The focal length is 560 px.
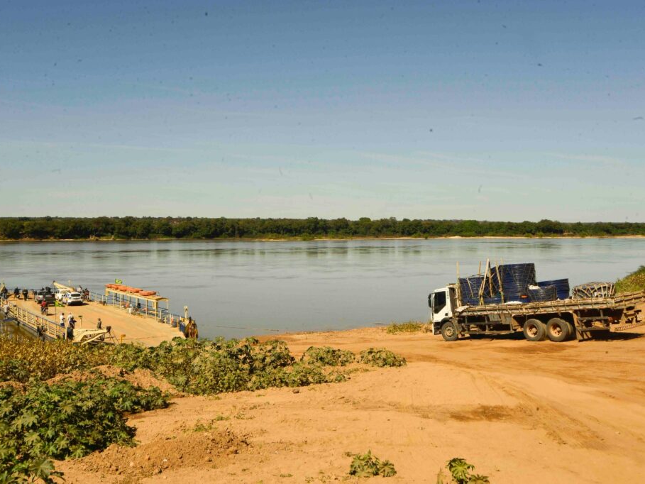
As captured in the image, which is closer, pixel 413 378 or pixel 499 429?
pixel 499 429

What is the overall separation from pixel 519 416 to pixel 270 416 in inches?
249

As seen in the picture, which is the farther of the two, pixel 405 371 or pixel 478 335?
pixel 478 335

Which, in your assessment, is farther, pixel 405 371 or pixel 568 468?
pixel 405 371

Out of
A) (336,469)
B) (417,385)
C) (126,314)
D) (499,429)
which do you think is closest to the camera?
(336,469)

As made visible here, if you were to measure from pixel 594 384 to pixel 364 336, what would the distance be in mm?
19446

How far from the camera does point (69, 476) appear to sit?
32.8 ft

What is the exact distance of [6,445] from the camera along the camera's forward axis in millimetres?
10147

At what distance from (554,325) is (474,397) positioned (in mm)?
12314

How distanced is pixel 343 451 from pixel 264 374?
7.27 m

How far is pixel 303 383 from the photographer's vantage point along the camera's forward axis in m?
18.2

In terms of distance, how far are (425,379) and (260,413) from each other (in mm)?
5672

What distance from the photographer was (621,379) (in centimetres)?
1865

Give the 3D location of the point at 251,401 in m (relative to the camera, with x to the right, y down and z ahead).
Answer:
(-2.06, 4.63, 16.28)

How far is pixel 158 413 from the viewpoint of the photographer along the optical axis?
14891mm

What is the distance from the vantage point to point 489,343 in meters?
28.0

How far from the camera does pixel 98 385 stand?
14428mm

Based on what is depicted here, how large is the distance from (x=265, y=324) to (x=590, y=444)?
3602 cm

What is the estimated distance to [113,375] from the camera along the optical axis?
17283 millimetres

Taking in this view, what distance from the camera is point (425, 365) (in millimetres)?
20135

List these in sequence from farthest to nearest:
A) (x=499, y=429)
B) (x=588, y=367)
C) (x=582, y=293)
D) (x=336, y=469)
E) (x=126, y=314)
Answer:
(x=126, y=314), (x=582, y=293), (x=588, y=367), (x=499, y=429), (x=336, y=469)

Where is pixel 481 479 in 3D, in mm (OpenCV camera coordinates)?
(2684, 4011, 9487)

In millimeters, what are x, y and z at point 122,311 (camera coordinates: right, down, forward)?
(-15998, 5594, 44700)
